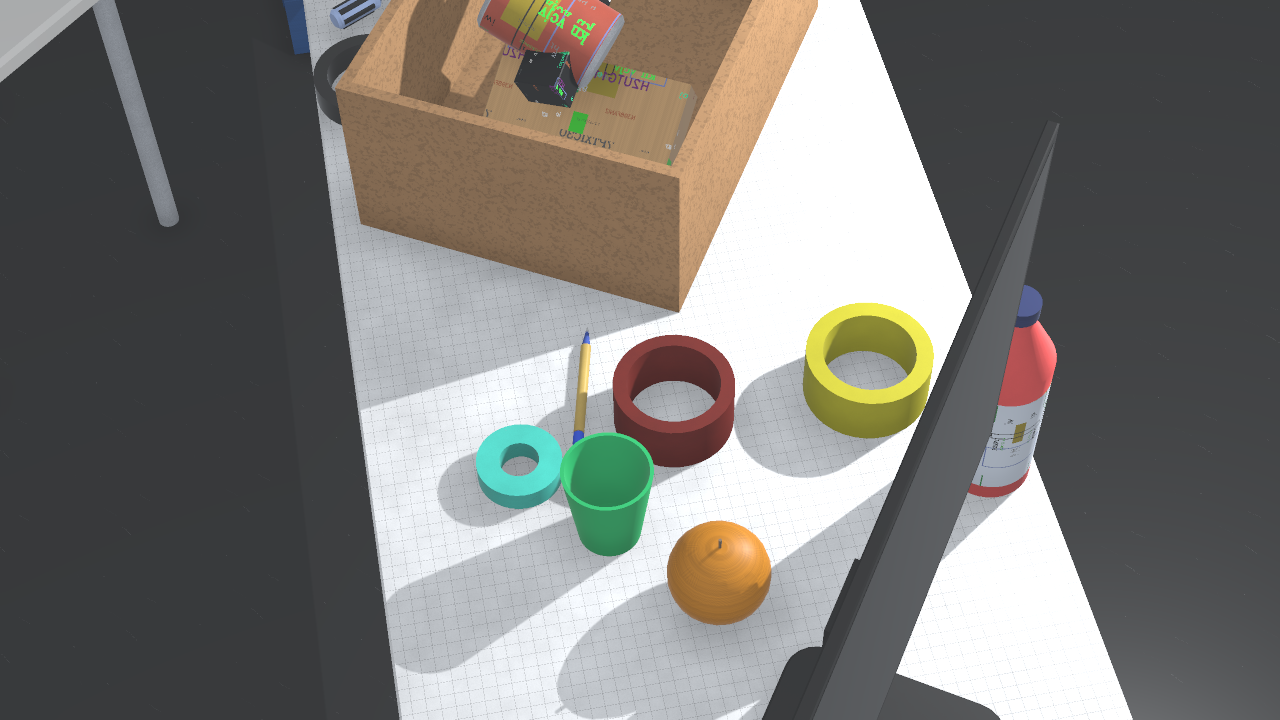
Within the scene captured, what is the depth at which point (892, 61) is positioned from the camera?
2.978 meters

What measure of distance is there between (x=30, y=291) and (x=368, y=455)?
1.277 metres

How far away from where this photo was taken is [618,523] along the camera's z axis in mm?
1515

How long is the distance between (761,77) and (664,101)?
89 mm

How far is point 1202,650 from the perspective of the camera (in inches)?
93.50

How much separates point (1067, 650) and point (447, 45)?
78.1cm

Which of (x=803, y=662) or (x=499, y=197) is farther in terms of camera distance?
(x=499, y=197)

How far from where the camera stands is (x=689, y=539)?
4.905 feet

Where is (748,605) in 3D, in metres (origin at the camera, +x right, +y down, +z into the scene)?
(0.081, 0.182, 1.486)

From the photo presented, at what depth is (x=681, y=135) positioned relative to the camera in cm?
177.8

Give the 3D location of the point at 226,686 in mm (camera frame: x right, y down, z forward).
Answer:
(-489, 386, 2364)

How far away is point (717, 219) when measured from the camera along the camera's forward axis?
175.7 cm

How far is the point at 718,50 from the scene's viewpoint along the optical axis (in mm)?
1898

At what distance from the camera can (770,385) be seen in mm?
1663

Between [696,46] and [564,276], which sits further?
[696,46]

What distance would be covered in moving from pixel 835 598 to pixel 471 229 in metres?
0.457

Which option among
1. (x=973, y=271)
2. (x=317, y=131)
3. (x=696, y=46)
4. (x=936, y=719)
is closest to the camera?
(x=936, y=719)
